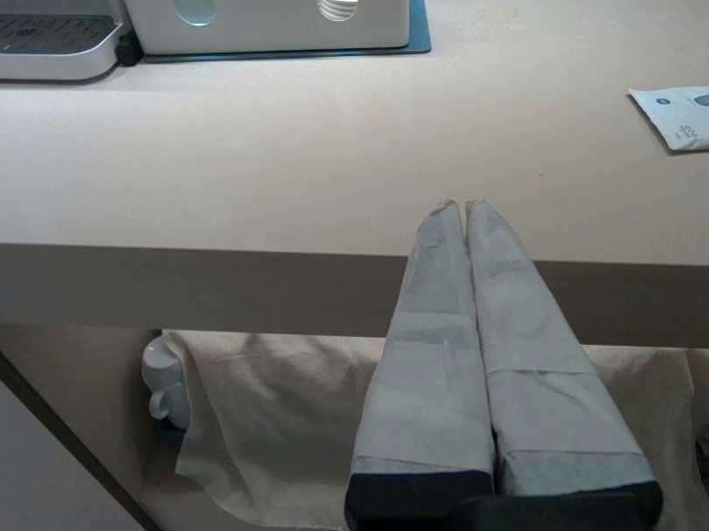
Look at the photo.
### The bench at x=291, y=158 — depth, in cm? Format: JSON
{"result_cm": 47.0}

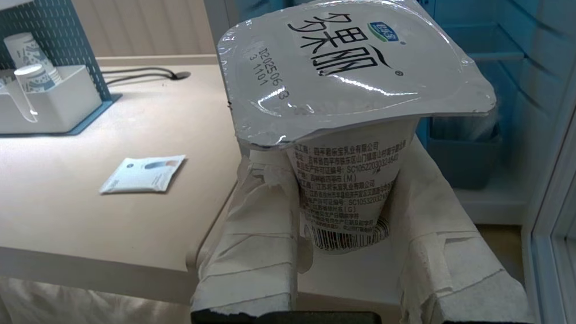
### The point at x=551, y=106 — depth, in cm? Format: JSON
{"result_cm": 36.6}

